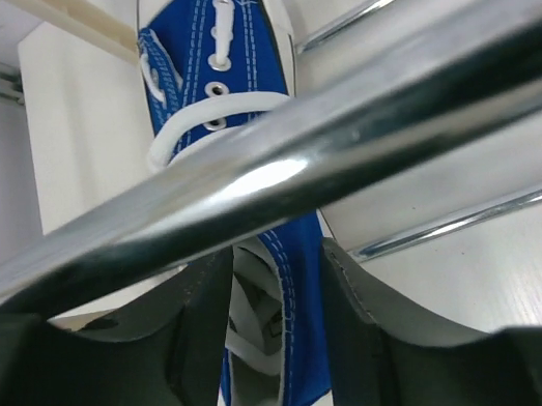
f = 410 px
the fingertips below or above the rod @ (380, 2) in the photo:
below
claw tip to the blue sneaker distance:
8.3 centimeters
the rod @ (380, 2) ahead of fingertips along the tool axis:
15.0 centimeters
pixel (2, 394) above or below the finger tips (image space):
below
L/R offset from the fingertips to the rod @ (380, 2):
5.9 centimeters to the right
